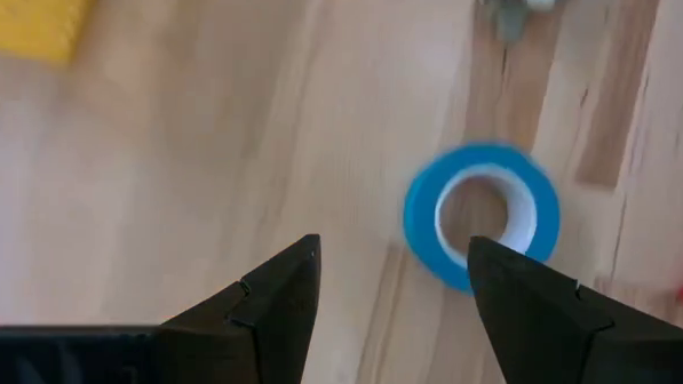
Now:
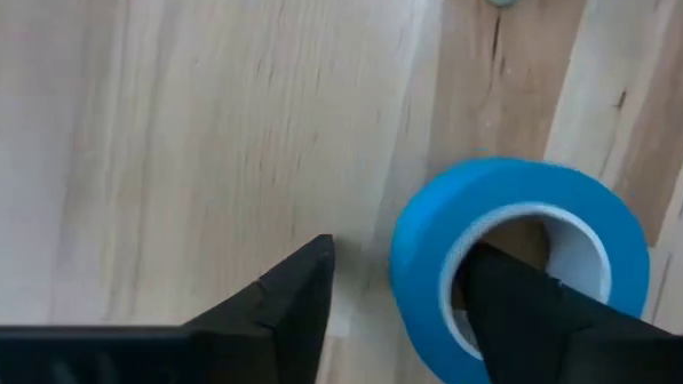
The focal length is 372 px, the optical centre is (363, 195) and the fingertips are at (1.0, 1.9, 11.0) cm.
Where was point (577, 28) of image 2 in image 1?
[554, 50]
